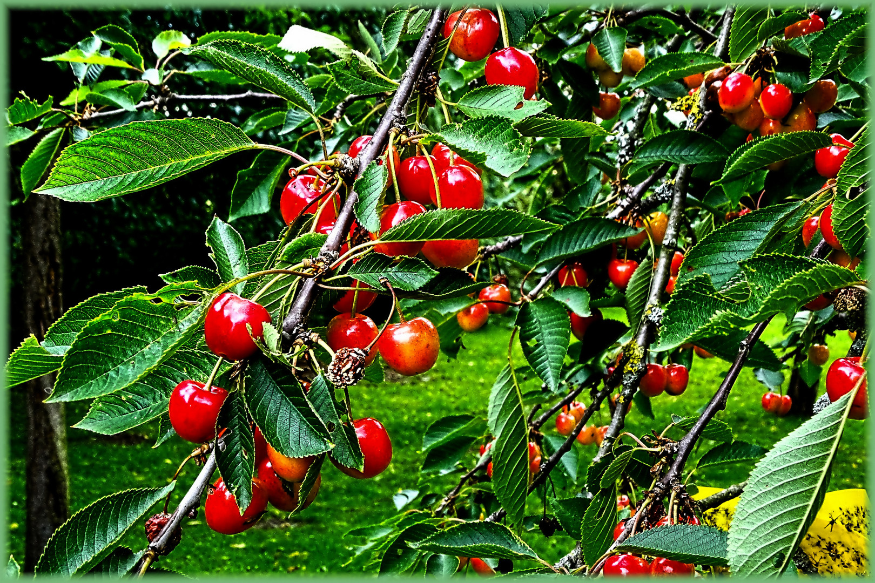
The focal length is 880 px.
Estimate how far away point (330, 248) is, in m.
0.35
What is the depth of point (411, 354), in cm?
36.8
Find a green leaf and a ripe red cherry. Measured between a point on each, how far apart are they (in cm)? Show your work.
Green leaf: pixel (142, 162), depth: about 34.9 cm
Ripe red cherry: pixel (234, 326), depth: about 32.7 cm
Offset in the image plane: about 7.6 cm
Depth offset = 34.9 - 32.7 = 2.2 cm
Total distance = sqrt(offset in the image plane^2 + depth offset^2) = sqrt(7.6^2 + 2.2^2) = 7.9 cm
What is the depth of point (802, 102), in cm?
51.0
